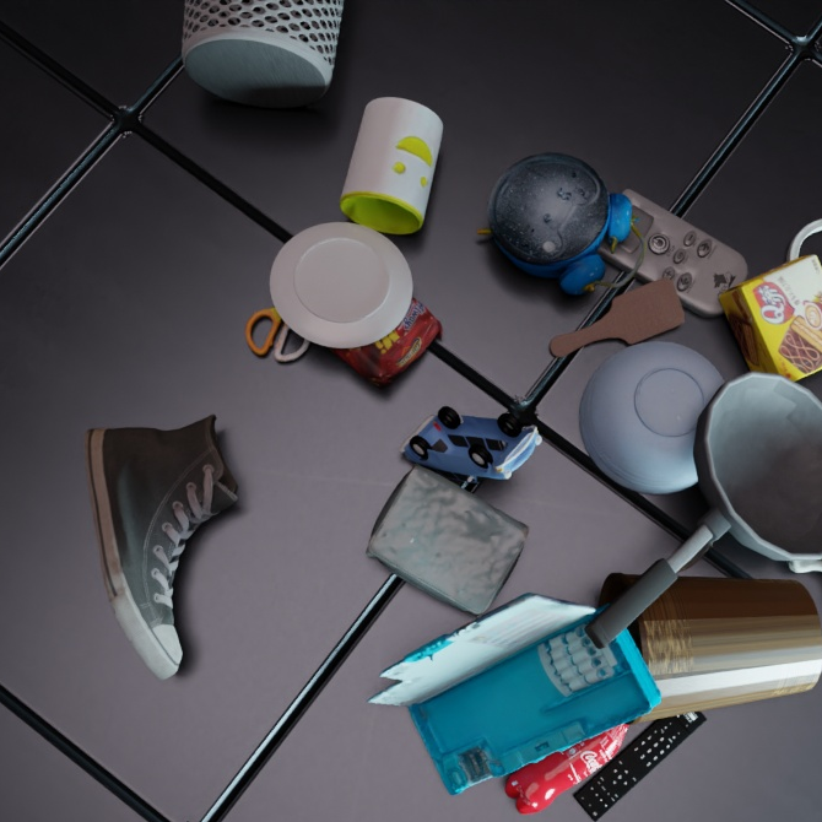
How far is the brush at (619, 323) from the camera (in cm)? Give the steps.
Edges: (549, 350), (680, 298)
True span across the view ~ 13.9 cm
Span in pixels = sqrt((680 - 549)**2 + (350 - 298)**2) = 141 px
Focal length ~ 1130 px
Depth = focal length * true span / span in pixels = 1130 * 13.9 / 141 = 111.4 cm
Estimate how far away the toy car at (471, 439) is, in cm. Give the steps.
Edges: (416, 430), (530, 458)
True span across the view ~ 10.7 cm
Span in pixels = sqrt((530 - 416)**2 + (458 - 430)**2) = 117 px
Depth = focal length * true span / span in pixels = 1130 * 10.7 / 117 = 103.3 cm
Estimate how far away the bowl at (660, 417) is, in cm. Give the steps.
Edges: (650, 341), (650, 494)
True span across the view ~ 14.5 cm
Span in pixels = 494 - 341 = 153 px
Depth = focal length * true span / span in pixels = 1130 * 14.5 / 153 = 107.1 cm
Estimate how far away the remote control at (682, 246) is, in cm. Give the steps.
Edges: (623, 194), (746, 266)
True span across the view ~ 14.3 cm
Span in pixels = sqrt((746 - 623)**2 + (266 - 194)**2) = 143 px
Depth = focal length * true span / span in pixels = 1130 * 14.3 / 143 = 113.0 cm
